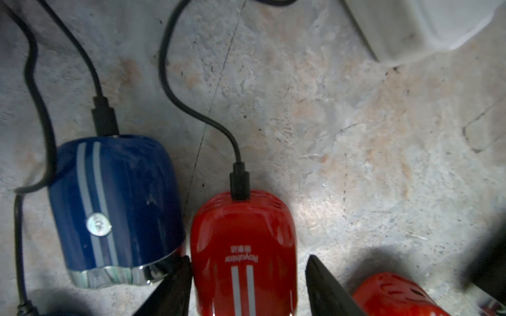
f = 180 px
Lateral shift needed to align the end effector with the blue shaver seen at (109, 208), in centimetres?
Approximately 6.0 centimetres to the left.

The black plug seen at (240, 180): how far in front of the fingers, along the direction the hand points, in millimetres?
Roughly 12 millimetres.

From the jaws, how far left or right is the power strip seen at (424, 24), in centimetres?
It's 6.4 centimetres to the right.

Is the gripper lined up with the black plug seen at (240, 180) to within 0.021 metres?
No

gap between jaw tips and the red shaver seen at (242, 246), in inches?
Something like 0.9 inches.

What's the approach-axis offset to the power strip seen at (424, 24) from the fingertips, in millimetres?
About 16 millimetres along the axis.

